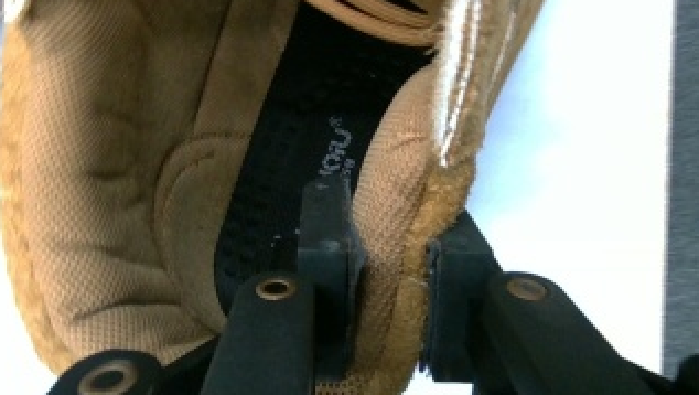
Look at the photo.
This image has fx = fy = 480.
Q: Identify the one closer to the camera: the point at (256, 173) or the point at (448, 210).
A: the point at (448, 210)
Q: camera to the point at (272, 193) distance pls
Roughly is fine.
A: about 18 cm
Q: How far is the point at (541, 18) from me, looking through this camera? Roughly is fine.
A: about 21 cm
Q: The point at (263, 217) — depth? Roughly is fine.
A: about 18 cm
Q: How far is the point at (289, 159) from where the picture was taken? Roughly is fine.
A: about 19 cm
Q: Where along the depth axis is the point at (175, 223), counting from the camera? Roughly is fine.
A: about 16 cm
Q: Estimate, in the real 3D scene, the distance from the point at (448, 210) to the point at (541, 18). Roughly is fine.
A: about 17 cm
